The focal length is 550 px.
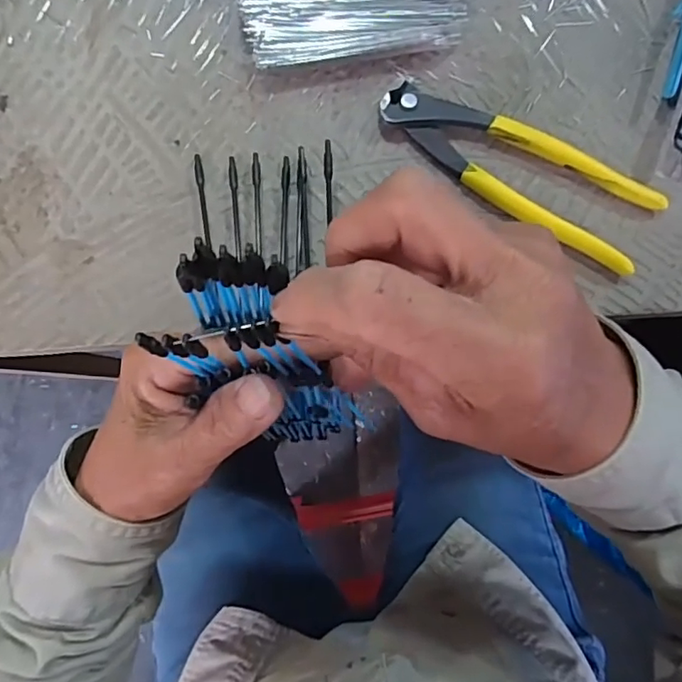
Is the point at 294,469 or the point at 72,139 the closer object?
the point at 72,139

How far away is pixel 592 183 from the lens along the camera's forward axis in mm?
306

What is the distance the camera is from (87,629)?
0.248 metres

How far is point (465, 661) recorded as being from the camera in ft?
1.107

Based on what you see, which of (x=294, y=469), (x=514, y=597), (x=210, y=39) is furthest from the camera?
(x=294, y=469)

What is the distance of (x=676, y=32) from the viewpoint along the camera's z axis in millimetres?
311

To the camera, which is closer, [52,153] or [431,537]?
[52,153]

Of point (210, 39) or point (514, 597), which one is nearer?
point (210, 39)

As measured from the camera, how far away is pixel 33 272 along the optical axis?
0.316 metres

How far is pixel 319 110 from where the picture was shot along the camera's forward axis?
0.321 meters

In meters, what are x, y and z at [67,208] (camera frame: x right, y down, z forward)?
(-0.158, -0.077, 0.320)

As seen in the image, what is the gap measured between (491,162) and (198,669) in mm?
436

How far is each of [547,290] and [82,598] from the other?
22.2 cm

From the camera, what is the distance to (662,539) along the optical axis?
21.5 cm

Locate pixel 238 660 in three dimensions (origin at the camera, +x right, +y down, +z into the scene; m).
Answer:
(-0.080, 0.249, 0.452)

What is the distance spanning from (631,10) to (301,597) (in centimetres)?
49.1

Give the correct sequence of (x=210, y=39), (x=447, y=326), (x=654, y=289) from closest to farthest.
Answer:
1. (x=447, y=326)
2. (x=654, y=289)
3. (x=210, y=39)

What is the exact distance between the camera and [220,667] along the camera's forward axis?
1.478ft

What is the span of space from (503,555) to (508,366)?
0.380 meters

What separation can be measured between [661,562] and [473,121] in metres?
0.234

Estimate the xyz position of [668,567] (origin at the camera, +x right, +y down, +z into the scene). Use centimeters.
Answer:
(12.9, 8.9, 21.7)

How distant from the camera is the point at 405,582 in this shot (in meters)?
0.488

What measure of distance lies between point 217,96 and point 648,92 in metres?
0.257
